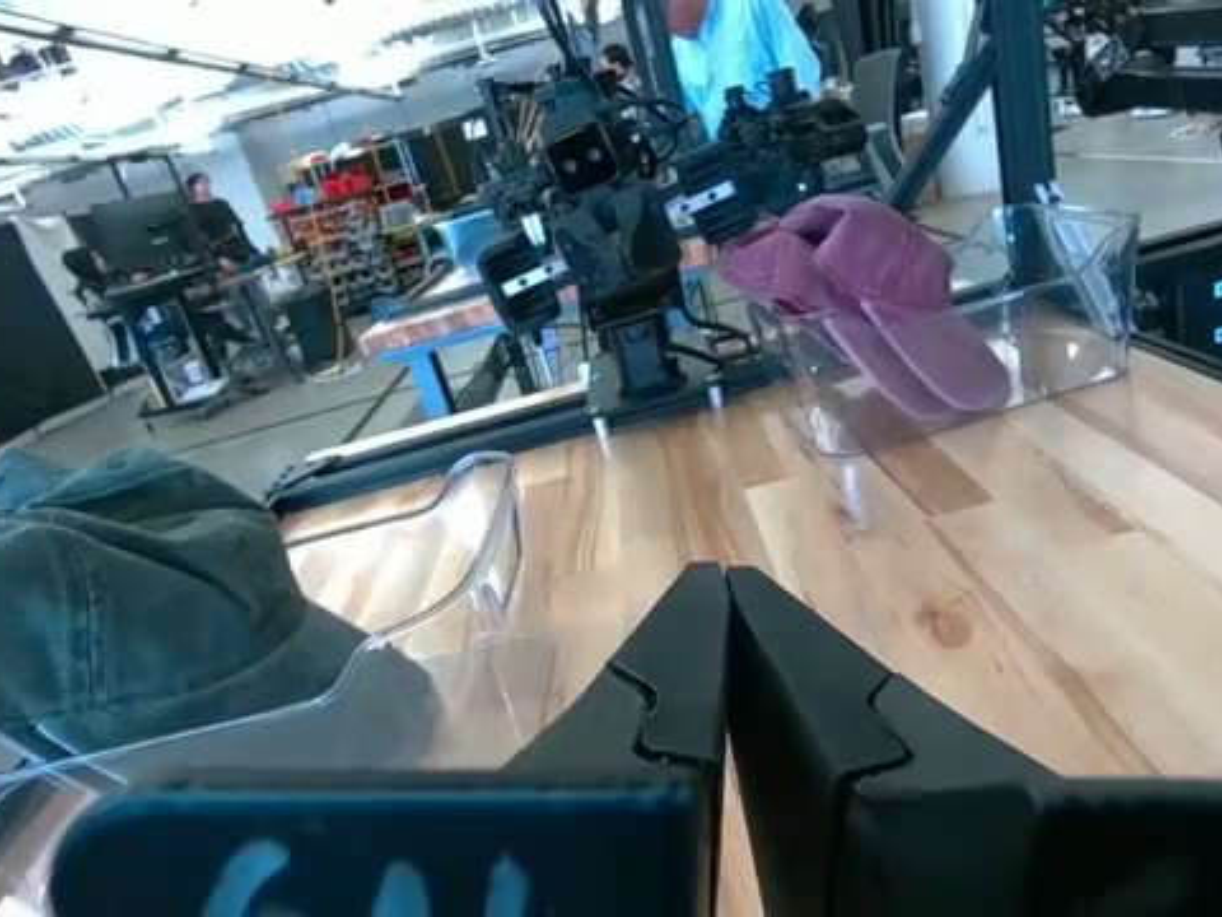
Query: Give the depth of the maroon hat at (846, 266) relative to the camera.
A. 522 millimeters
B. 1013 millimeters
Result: A
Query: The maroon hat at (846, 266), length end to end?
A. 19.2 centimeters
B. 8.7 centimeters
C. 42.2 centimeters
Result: A
